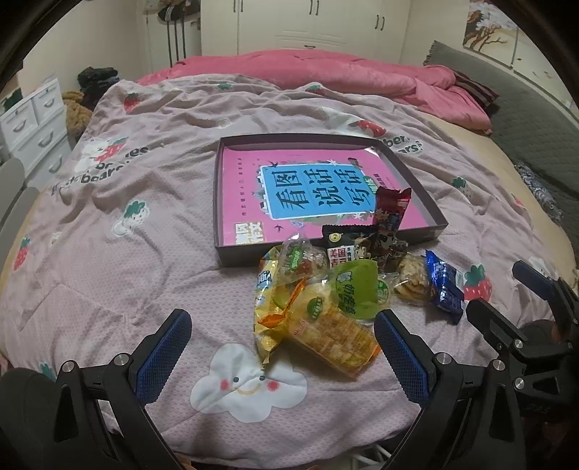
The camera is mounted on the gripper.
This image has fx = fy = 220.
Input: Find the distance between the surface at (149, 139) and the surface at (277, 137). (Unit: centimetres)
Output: 25.1
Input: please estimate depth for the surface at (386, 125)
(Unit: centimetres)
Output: 46.6
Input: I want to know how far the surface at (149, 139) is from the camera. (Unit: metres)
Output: 0.338
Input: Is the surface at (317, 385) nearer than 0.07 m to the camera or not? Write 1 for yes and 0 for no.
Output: 0
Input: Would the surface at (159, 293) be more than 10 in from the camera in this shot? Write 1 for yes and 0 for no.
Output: 0
